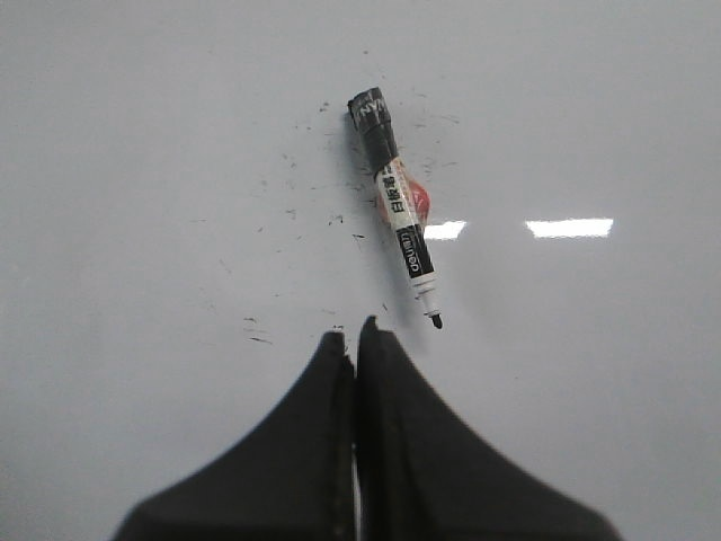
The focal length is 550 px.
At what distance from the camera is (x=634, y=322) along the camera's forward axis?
321mm

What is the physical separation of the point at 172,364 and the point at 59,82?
0.608 feet

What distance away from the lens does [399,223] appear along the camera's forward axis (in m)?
0.303

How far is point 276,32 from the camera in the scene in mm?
336

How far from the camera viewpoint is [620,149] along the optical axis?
32.7 centimetres

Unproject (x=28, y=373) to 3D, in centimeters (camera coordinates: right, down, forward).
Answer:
(-20.0, 7.7, 33.5)

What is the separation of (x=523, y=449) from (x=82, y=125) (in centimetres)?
32.5

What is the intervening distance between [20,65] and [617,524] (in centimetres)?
44.7

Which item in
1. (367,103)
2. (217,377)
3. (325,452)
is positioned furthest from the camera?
(217,377)

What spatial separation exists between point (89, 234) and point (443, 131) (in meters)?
0.222

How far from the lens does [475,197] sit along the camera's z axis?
0.329 m

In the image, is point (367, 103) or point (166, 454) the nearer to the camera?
point (367, 103)

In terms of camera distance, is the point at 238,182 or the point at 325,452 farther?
the point at 238,182

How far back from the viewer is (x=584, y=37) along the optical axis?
331mm

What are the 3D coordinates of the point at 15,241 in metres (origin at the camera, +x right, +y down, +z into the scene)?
(-0.210, -0.002, 0.338)

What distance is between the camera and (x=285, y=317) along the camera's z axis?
329mm

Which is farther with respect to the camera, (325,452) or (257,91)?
(257,91)

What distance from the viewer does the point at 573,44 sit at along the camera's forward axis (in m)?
0.331

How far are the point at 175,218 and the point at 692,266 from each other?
1.000 ft

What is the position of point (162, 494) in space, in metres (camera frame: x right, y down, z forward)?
(-0.021, 0.027, 0.060)

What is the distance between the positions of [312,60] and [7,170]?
19.8 centimetres

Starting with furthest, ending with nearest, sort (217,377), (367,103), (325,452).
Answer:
1. (217,377)
2. (367,103)
3. (325,452)

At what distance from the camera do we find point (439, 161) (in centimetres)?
33.0
